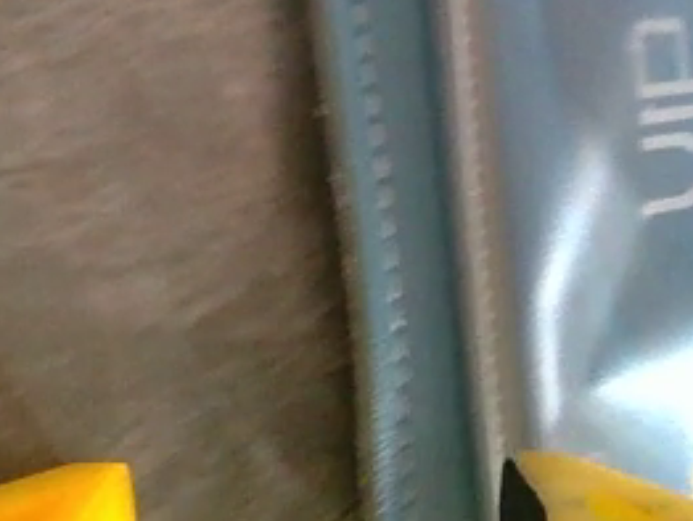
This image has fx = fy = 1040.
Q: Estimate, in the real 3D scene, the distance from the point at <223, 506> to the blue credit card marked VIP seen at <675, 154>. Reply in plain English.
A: Looks like 0.061 m.
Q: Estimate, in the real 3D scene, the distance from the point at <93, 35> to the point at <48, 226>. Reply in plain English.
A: Looks like 0.018 m.
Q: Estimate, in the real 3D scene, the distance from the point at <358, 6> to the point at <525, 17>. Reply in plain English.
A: Looks like 0.017 m.
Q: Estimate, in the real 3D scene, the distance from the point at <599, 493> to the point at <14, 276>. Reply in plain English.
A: Looks like 0.052 m.
